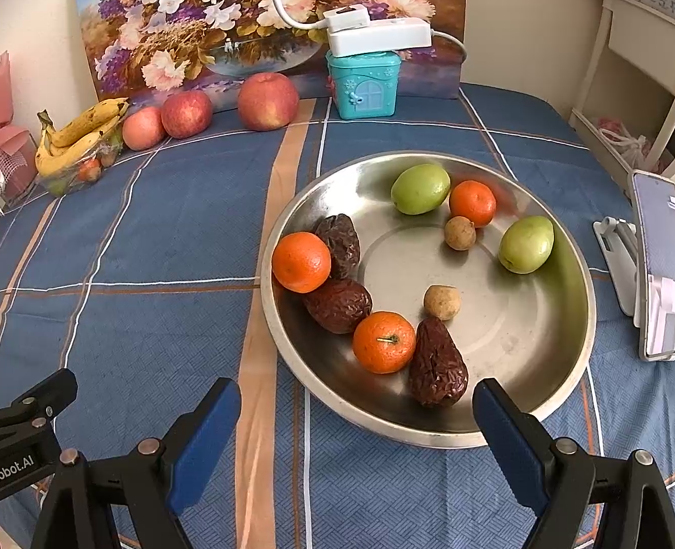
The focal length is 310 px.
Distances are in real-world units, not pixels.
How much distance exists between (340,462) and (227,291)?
0.475ft

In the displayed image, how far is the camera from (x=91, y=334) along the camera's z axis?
0.213m

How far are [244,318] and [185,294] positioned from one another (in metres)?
0.060

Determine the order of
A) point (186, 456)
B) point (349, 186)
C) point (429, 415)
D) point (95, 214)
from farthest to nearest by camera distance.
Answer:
point (95, 214), point (349, 186), point (429, 415), point (186, 456)

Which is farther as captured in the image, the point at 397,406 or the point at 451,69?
the point at 451,69

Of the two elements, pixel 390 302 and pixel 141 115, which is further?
pixel 141 115

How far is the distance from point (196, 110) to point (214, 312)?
295 mm

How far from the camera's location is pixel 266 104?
314mm

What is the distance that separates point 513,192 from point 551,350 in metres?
0.135

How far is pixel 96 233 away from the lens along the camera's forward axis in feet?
0.939

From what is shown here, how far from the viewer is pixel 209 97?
36.4 centimetres

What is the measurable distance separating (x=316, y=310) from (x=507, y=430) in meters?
0.133

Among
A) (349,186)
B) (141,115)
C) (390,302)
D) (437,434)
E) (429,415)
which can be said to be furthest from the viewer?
(141,115)

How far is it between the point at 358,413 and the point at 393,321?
0.183 feet

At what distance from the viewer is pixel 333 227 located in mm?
222

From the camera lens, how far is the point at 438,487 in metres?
0.139

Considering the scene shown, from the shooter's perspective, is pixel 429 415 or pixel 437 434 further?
pixel 429 415

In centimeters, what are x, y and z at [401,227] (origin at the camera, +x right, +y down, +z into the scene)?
(5.1, -3.8, 24.7)

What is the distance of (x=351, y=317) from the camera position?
0.182 meters

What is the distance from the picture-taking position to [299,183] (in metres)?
0.275

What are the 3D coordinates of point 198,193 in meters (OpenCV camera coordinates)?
(-0.143, -0.084, 0.291)

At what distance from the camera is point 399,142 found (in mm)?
310

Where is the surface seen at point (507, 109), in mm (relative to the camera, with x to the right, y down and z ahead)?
(249, -254, 372)
